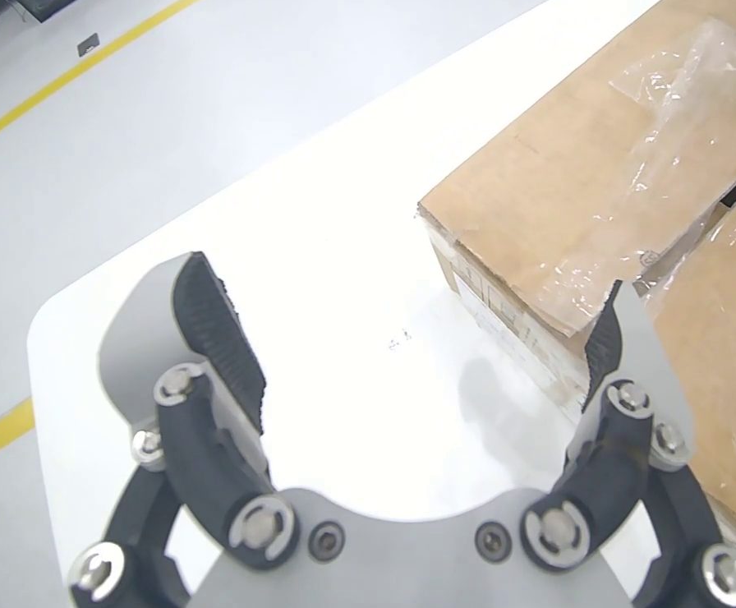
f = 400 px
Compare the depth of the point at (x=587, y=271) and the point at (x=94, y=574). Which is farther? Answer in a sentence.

Of the point at (x=587, y=271) and the point at (x=94, y=574), the one with the larger depth is the point at (x=587, y=271).

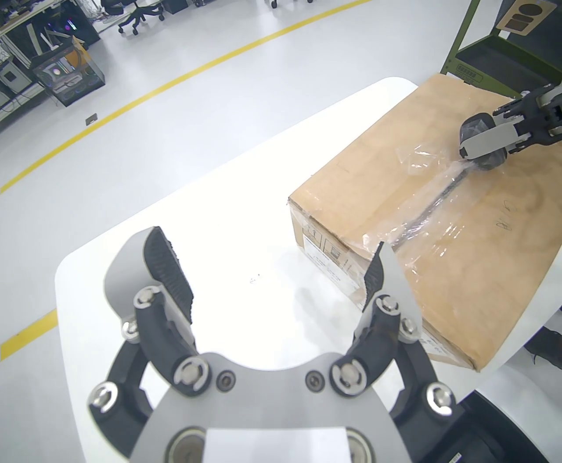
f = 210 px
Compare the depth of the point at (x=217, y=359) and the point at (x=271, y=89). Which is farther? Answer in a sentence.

Of the point at (x=217, y=359) and the point at (x=271, y=89), the one with the larger depth is the point at (x=271, y=89).

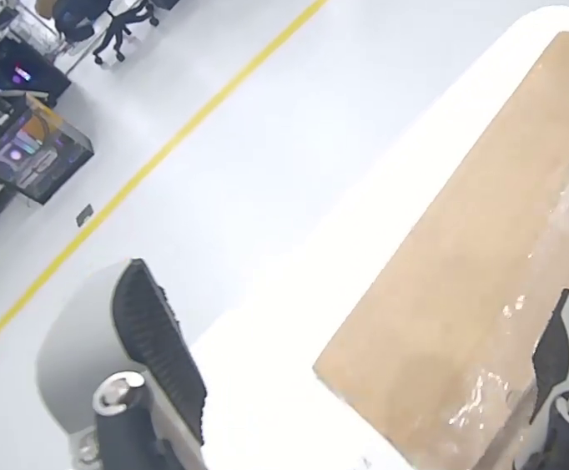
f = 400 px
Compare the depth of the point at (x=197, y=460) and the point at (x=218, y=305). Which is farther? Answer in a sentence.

Of the point at (x=197, y=460) and the point at (x=218, y=305), the one with the larger depth is the point at (x=218, y=305).

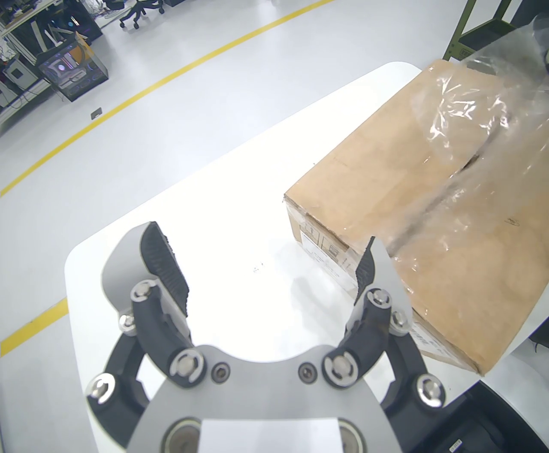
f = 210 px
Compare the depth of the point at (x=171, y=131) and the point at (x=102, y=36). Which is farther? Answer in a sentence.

Of the point at (x=171, y=131) and the point at (x=102, y=36), the one with the larger depth is the point at (x=102, y=36).

